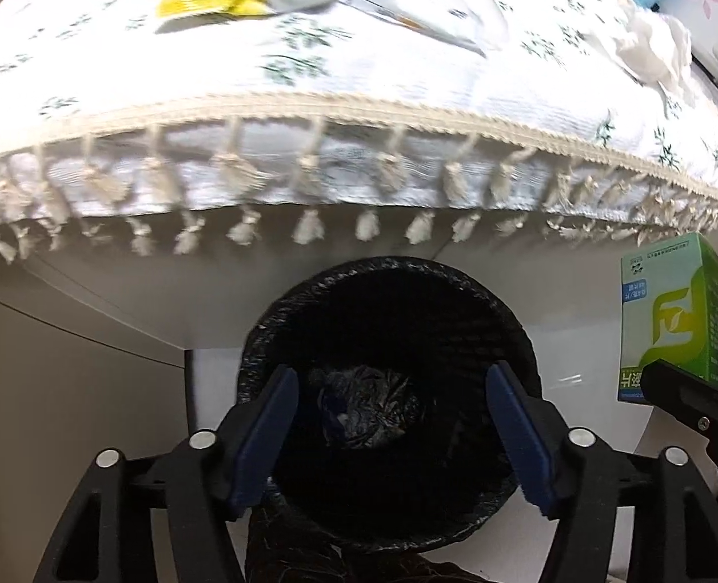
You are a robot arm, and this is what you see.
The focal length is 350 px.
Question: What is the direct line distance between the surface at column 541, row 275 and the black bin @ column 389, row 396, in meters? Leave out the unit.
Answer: 0.279

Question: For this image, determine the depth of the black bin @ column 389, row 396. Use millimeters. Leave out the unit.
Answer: 509

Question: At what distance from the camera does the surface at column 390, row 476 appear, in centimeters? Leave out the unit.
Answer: 39.7

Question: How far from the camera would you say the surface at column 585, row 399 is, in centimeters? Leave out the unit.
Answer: 96.3

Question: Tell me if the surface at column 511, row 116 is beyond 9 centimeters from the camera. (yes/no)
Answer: yes

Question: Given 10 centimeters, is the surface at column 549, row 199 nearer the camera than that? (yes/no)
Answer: no

